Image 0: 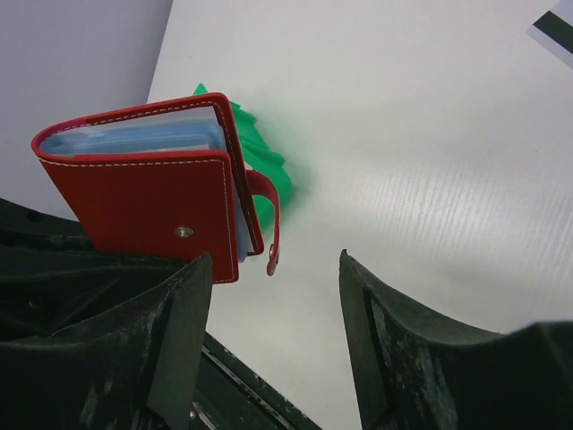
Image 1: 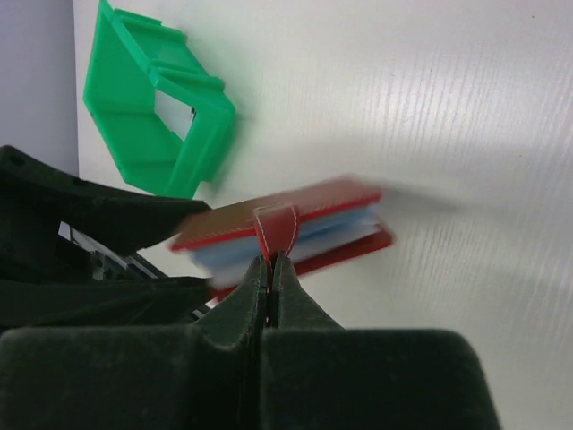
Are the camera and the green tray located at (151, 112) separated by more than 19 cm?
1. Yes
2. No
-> 1.
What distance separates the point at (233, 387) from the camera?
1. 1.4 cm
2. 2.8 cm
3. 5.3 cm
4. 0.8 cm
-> 3.
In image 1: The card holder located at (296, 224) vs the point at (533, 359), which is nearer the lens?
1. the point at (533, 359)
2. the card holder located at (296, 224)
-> 2.
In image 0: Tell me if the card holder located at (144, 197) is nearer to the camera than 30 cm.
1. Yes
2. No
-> 1.
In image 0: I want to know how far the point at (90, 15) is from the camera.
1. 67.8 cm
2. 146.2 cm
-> 1.
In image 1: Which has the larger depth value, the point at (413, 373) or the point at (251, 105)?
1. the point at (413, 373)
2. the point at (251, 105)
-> 2.
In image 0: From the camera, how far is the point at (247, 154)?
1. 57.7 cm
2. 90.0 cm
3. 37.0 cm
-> 3.
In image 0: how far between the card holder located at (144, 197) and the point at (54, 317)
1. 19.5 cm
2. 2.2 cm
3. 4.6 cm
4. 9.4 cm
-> 4.
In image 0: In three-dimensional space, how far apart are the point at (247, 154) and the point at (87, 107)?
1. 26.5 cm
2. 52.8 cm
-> 2.
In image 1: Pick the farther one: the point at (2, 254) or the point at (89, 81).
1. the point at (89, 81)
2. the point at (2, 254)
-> 1.
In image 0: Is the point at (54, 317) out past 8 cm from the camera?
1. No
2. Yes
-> 2.
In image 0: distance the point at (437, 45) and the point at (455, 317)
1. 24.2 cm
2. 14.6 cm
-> 1.
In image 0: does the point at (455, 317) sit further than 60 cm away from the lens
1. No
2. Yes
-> 1.
